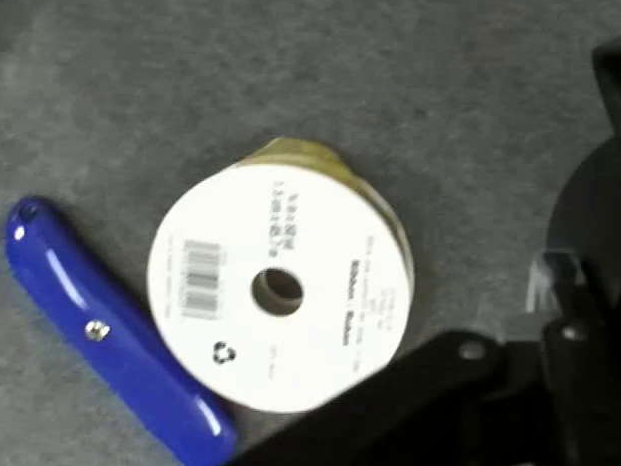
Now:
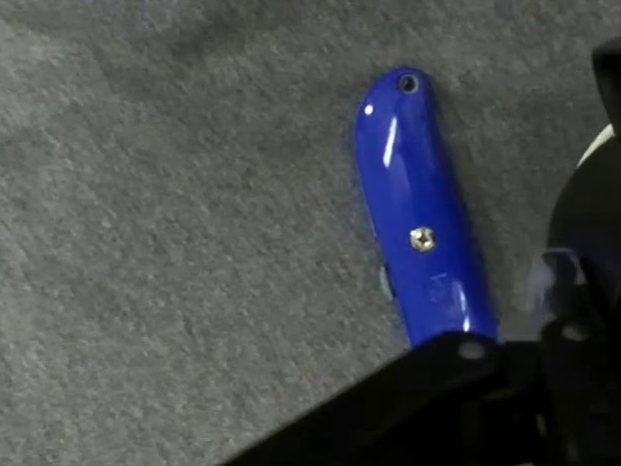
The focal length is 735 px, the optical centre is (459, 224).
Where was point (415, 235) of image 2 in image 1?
[88, 327]
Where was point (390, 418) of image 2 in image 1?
on the gripper
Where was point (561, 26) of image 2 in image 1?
[133, 116]
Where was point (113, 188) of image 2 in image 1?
out of view
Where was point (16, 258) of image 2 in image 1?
out of view
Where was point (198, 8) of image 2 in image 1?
out of view
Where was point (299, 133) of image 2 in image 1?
out of view
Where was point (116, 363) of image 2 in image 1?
out of view
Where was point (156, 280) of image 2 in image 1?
out of view
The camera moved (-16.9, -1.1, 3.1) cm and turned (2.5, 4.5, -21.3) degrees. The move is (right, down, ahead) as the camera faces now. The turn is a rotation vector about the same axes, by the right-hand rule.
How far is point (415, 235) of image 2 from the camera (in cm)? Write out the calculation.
Same point in image 1: (88, 327)
Lens distortion: small
With the camera's turn undone = (88, 327) rotated by (-2.5, -4.5, 21.3) degrees = (-7, 204)
Shift in x = -7 - 415 = -422 px
Pixels from centre = -7 - 459 = -466 px
Depth = (focal length * move right - pixels from centre * move ahead) / shift = (735 * (-16.9) - (-466) * 3.1) / (-422) = (-12421.5 - (-1444.6)) / (-422) = -10976.9 / (-422) = 26.0 cm
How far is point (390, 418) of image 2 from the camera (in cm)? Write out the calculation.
Same point in image 1: it moves with the camera, so can't triangulate
Estimated depth ≈ 10.2 cm
